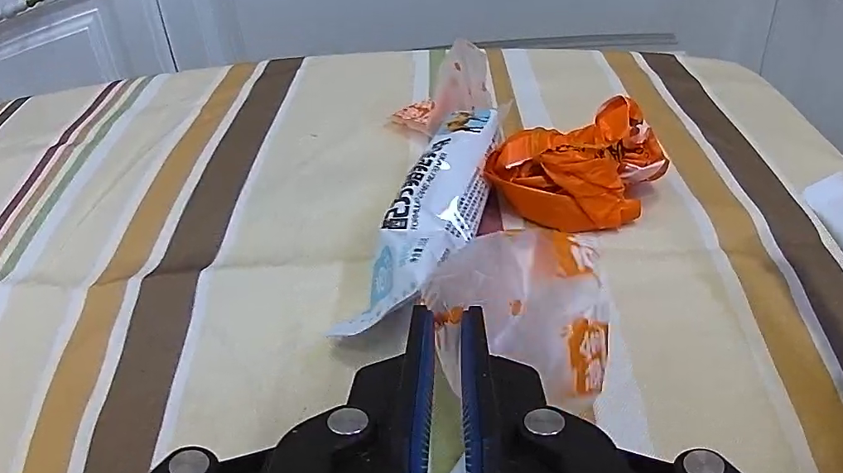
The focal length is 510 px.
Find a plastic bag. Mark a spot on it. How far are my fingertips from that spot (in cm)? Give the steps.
Where the fingertips would meet: pixel (448, 331), depth ≈ 13.1 cm
Plastic bag: pixel (537, 284), depth ≈ 13.8 cm
Ahead = object depth - fingertip depth = 13.8 - 13.1 = 0.7 cm
Right of the fingertips ≈ 2.4 cm
Down from the fingertips ≈ -1.1 cm
Straight-line distance = √(ahead² + right² + down²) = √(0.7² + 2.4² + (-1.1)²) = 2.7 cm
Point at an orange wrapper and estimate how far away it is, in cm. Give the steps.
Pixel: (564, 180)
Opposite edges: (563, 133), (599, 229)
Size in pixels = √((599 - 563)² + (229 - 133)²) = 103 px
True size ≈ 4.3 cm
Distance = focal length × true size / size in pixels = 510 × 4.3 / 103 = 21.3 cm
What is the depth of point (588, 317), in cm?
13.6
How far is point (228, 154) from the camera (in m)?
0.27
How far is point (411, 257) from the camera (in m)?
0.18
